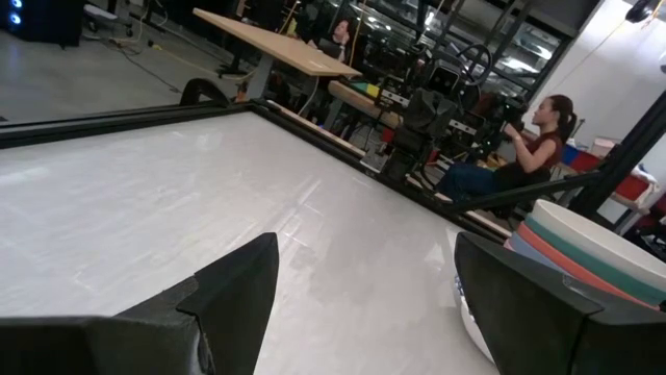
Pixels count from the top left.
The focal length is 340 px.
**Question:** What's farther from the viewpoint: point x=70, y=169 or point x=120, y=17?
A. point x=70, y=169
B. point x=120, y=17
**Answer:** B

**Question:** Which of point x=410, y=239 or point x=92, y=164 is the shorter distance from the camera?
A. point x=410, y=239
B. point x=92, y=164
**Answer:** B

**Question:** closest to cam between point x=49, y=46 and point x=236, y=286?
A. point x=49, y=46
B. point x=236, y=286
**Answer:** B

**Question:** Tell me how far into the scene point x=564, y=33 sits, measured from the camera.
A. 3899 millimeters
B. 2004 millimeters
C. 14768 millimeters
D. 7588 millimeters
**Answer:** A

